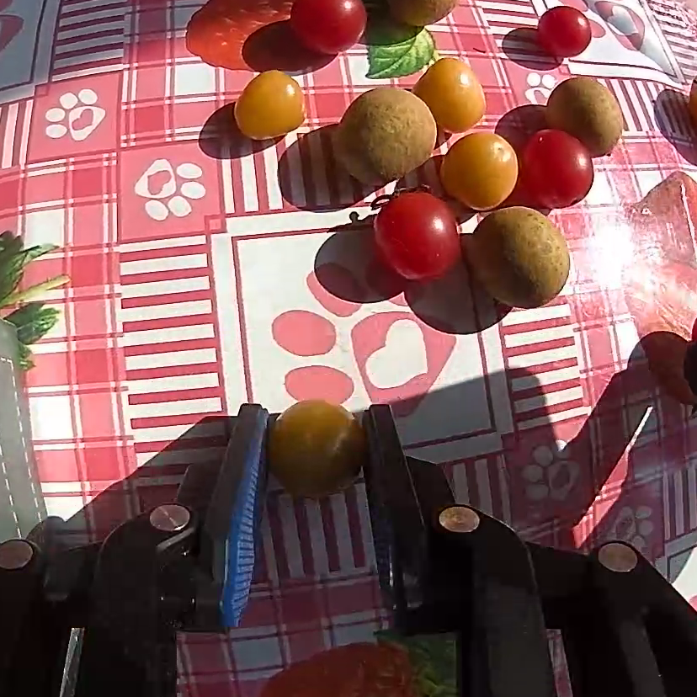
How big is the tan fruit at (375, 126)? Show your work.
True span: about 2.4 cm
Opposite edges: (351, 102), (416, 167)
Apparent span = sqrt((416 - 351)^2 + (167 - 102)^2) = 92 px
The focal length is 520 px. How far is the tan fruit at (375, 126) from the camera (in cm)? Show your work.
Distance from the camera = focal length * true span / apparent span = 520 * 2.4 / 92 = 13.6 cm
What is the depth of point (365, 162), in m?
0.129
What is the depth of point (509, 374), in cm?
13.9
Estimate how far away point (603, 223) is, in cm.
15.4
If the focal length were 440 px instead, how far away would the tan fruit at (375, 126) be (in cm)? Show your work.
Distance from the camera = focal length * true span / apparent span = 440 * 2.4 / 92 = 11.5 cm
